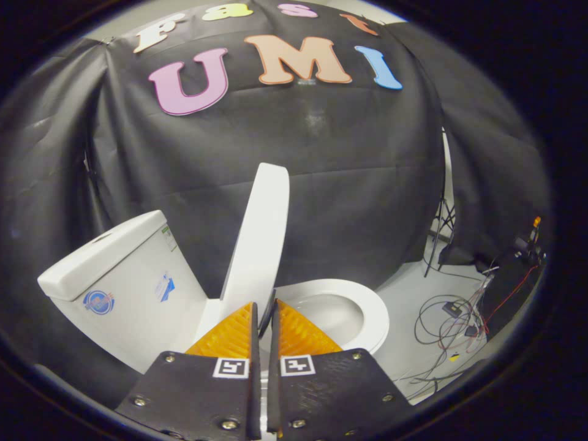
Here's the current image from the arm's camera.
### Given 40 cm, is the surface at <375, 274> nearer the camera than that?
No

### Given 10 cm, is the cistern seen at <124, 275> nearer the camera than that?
No

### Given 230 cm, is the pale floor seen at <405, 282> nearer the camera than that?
Yes

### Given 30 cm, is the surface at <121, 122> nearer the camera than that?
No

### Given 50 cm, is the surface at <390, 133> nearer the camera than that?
No

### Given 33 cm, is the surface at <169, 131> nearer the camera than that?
No

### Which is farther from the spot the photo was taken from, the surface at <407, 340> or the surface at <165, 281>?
surface at <407, 340>

